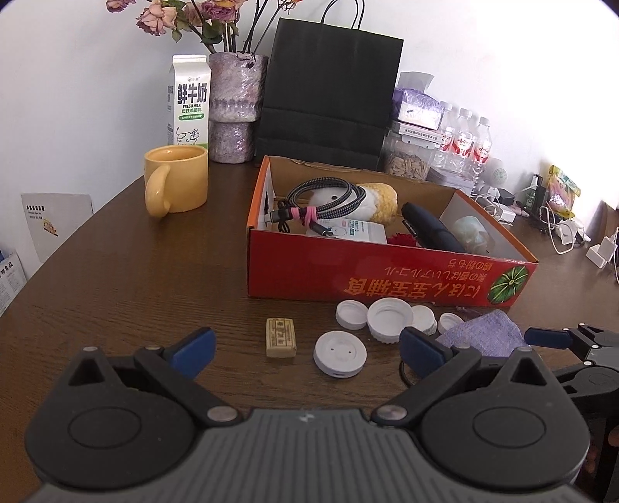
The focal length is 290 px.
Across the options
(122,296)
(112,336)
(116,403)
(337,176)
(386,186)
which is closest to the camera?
(116,403)

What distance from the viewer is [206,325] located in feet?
0.737

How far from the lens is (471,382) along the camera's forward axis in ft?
0.263

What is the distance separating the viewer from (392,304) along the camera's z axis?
0.248m

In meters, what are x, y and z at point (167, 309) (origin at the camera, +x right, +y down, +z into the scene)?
(-0.123, 0.044, 0.230)

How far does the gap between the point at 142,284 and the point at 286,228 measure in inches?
6.12

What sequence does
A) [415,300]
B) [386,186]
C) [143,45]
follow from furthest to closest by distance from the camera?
[143,45], [386,186], [415,300]

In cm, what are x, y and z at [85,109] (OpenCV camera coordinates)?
(-63.8, -42.8, 56.0)

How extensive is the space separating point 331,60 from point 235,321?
0.513 meters

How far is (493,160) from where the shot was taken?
63.2 cm

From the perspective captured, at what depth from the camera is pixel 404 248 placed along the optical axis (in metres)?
0.234

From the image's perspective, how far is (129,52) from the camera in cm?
49.4

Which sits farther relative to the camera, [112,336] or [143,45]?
[143,45]

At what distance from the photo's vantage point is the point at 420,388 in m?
0.069

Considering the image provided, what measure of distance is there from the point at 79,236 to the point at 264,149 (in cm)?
40.1

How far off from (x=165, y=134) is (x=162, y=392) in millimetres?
741

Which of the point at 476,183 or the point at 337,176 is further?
the point at 476,183

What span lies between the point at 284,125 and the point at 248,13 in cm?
30.6

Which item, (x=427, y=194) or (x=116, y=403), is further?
(x=427, y=194)

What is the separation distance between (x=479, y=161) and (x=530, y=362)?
72.8cm

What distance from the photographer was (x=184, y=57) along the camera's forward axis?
0.415 m

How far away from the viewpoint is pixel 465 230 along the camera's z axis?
1.125 ft

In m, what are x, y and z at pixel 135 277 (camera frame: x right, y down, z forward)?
(-0.173, 0.019, 0.255)
